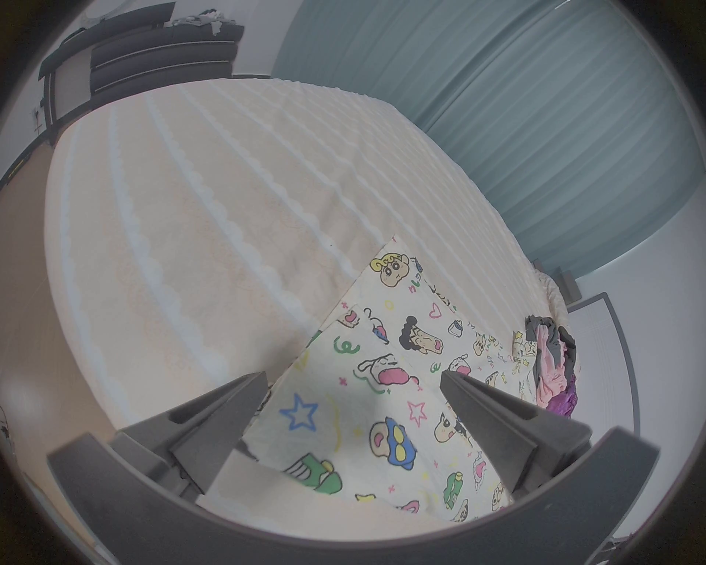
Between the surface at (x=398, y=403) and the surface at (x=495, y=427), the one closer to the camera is the surface at (x=495, y=427).
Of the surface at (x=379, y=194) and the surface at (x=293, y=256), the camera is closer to the surface at (x=293, y=256).
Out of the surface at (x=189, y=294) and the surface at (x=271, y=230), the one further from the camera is the surface at (x=271, y=230).
